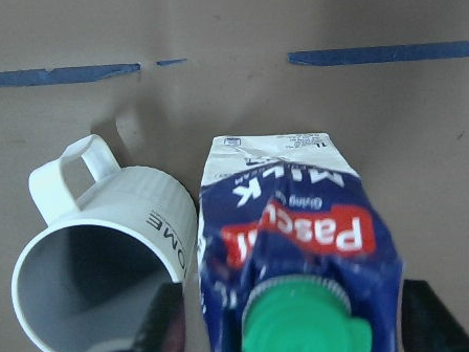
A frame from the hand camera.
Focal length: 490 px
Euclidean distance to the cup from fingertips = 7.1 inches
